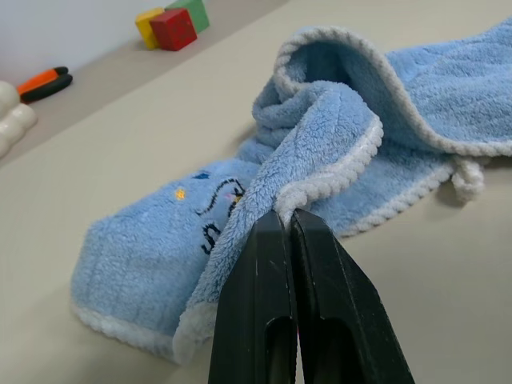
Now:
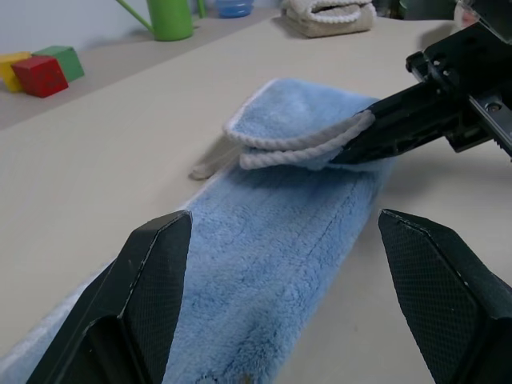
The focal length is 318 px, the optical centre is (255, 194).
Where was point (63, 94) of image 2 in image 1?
[193, 46]
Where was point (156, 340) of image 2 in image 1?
on the gripper
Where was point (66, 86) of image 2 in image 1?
[195, 38]
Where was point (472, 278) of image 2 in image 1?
on the gripper
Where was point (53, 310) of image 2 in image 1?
hidden
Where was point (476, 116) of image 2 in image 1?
out of view
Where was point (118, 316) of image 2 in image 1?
on the gripper
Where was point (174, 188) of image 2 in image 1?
hidden
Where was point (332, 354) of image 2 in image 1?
out of view
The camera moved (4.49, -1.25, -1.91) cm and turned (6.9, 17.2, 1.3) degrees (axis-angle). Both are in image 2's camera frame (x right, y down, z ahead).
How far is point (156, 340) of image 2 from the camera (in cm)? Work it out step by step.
Same point in image 1: it moves with the camera, so can't triangulate
Depth ≈ 6.9 cm
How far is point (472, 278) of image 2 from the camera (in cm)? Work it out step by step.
Same point in image 1: it moves with the camera, so can't triangulate
Depth ≈ 6.3 cm
